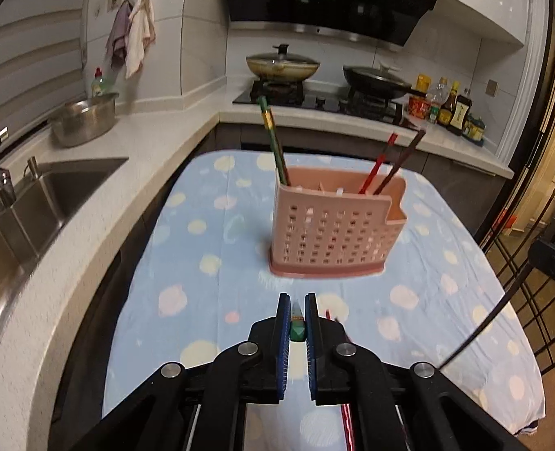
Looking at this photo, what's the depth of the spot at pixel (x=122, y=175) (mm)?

434 mm.

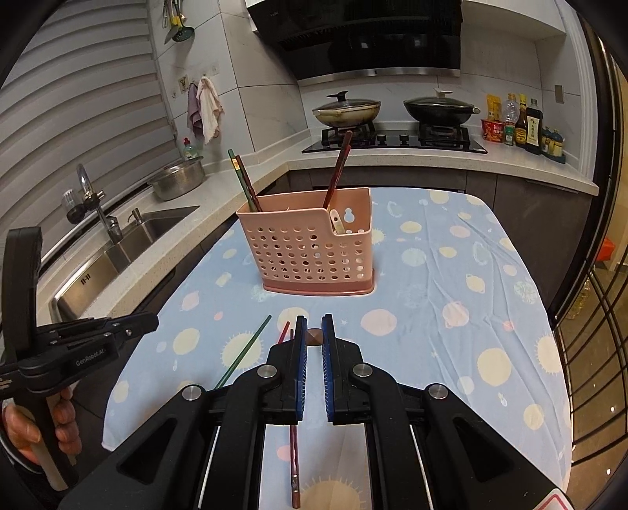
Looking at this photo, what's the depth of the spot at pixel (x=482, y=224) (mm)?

441 mm.

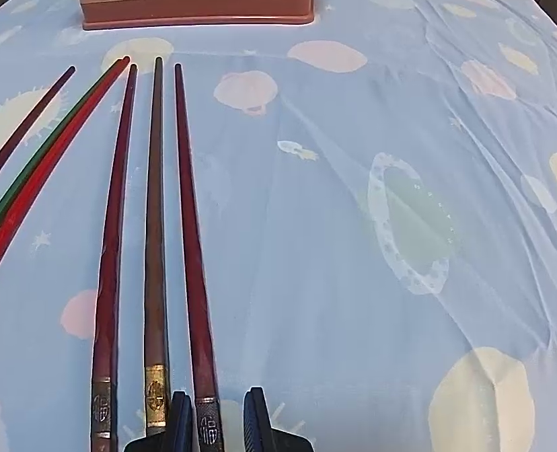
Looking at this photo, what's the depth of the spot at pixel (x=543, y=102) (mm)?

243 mm.

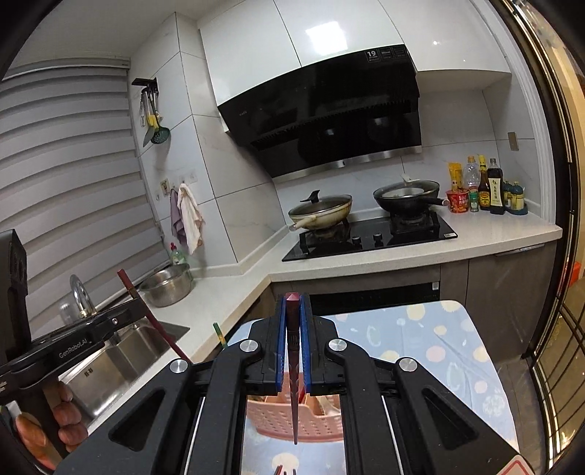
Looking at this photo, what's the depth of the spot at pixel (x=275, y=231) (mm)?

1337 mm.

